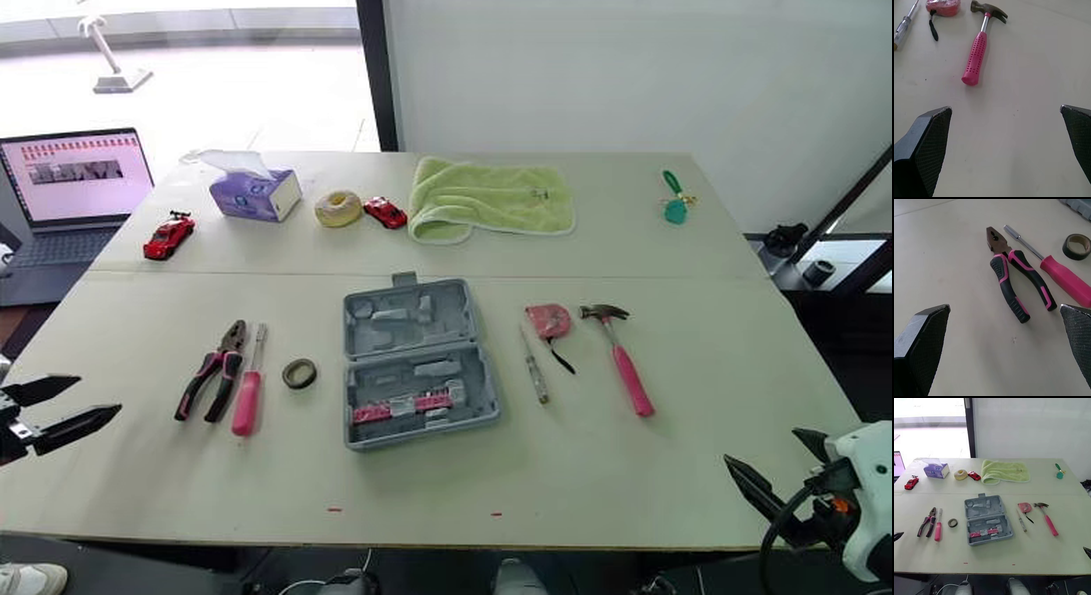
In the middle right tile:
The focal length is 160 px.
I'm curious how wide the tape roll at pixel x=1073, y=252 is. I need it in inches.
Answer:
1.5
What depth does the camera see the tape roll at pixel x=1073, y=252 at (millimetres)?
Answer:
235
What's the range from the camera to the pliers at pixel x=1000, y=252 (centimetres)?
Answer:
23.4
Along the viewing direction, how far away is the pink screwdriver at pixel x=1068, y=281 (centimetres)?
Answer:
20.6
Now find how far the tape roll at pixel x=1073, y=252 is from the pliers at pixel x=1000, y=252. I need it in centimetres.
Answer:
10.6
